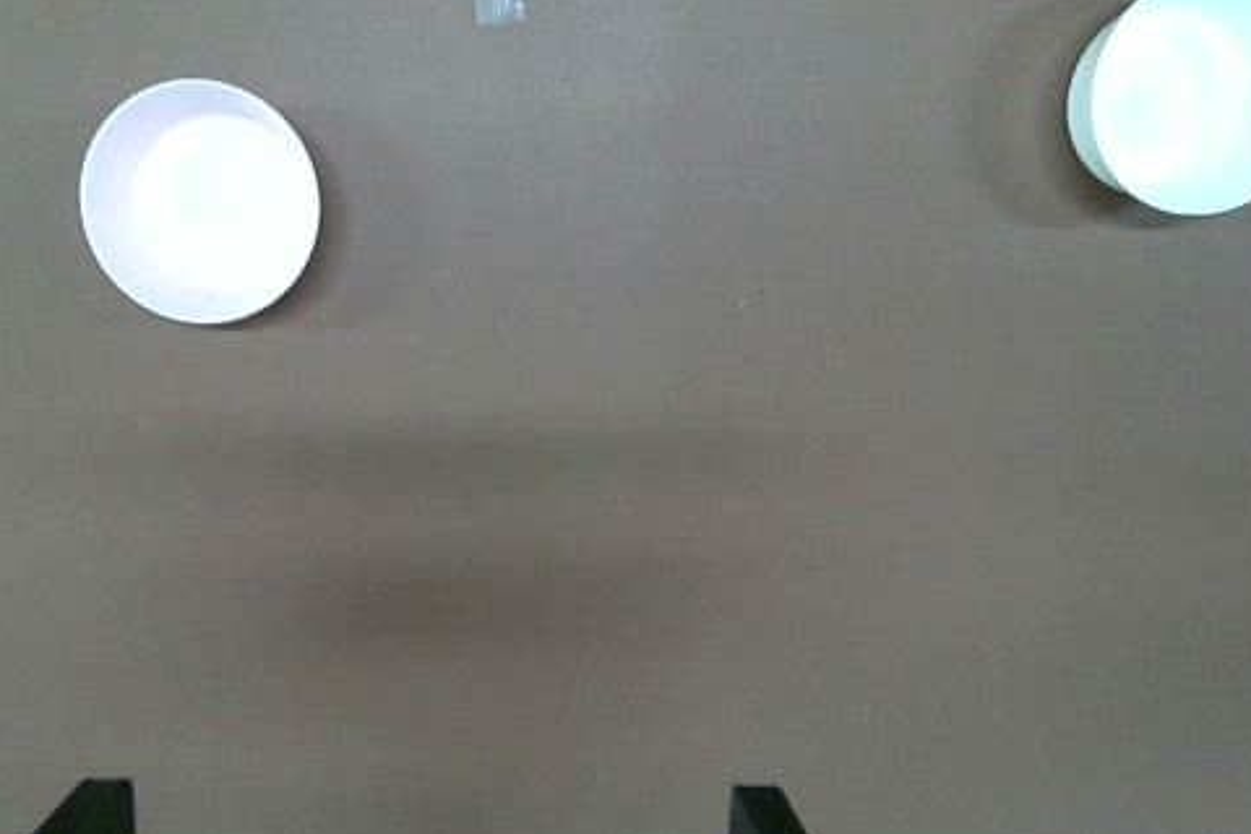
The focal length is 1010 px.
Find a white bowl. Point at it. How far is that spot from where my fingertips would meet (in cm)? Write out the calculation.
Where the fingertips would meet: at (437, 805), depth ≈ 16.4 cm
White bowl: at (199, 188), depth ≈ 54.1 cm
Ahead = object depth − fingertip depth = 54.1 − 16.4 = 37.7 cm
Right of the fingertips ≈ -15.1 cm
Down from the fingertips ≈ -18.8 cm
Straight-line distance = √(ahead² + right² + down²) = √(37.7² + (-15.1)² + (-18.8)²) = 44.8 cm
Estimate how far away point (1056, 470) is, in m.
0.575
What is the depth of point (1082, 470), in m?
0.575
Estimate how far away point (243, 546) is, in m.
0.587
